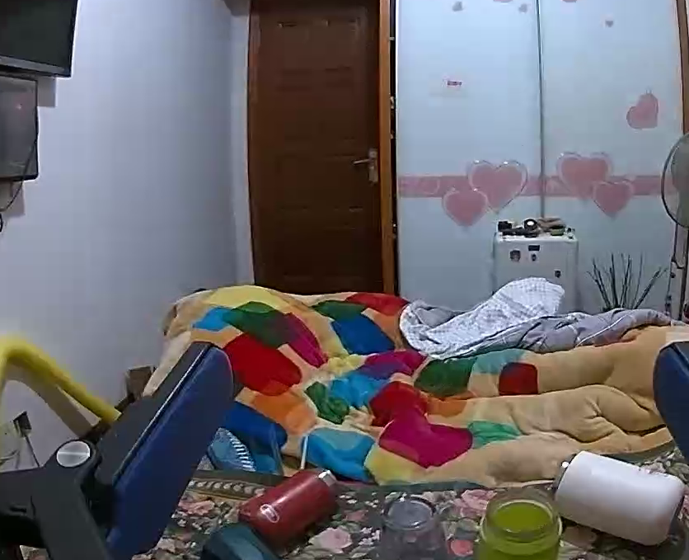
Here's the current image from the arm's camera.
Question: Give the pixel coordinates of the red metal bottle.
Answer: (288, 505)

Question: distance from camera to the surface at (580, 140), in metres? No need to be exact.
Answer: Approximately 2.1 m.

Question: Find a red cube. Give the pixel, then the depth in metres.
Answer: Not found.

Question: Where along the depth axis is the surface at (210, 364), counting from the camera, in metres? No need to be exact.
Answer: Approximately 0.1 m.

